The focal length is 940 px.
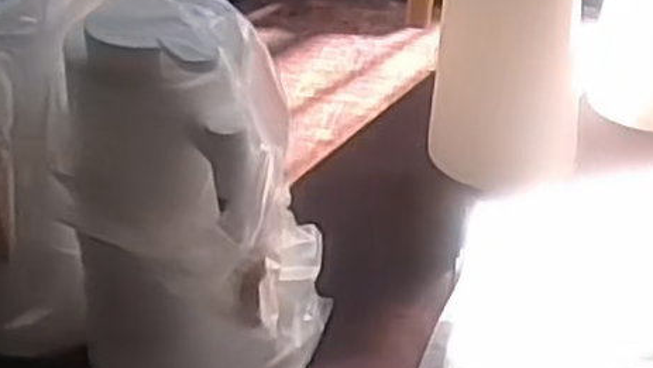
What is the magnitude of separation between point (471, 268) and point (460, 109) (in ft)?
0.527

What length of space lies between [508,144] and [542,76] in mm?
64

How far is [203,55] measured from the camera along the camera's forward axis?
1.578 ft

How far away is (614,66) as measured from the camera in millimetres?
869

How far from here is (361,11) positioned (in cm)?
109.2

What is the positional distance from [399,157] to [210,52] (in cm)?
39.9

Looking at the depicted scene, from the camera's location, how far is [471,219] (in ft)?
2.467

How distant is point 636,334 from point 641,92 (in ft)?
1.009

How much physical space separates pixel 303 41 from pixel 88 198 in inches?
21.23

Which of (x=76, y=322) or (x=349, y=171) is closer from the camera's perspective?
(x=76, y=322)

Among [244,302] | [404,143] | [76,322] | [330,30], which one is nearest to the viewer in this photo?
[244,302]

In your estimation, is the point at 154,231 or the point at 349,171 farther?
the point at 349,171

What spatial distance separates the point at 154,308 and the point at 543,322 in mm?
266

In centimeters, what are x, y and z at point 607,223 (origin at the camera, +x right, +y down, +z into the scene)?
(23.3, 3.3, 76.7)

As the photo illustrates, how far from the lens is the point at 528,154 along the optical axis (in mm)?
789

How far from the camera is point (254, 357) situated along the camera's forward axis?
0.541m

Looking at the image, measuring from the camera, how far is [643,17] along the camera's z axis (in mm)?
847

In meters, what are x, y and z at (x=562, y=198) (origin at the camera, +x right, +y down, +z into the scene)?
(0.201, 0.012, 0.790)

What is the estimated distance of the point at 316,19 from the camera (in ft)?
3.536

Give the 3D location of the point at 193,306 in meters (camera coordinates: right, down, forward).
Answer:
(-0.070, 0.066, 0.522)

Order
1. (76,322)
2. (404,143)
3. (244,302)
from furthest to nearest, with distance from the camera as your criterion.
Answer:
(404,143) → (76,322) → (244,302)

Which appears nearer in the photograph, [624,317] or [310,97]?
[624,317]

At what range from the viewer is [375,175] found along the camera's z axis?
33.01 inches
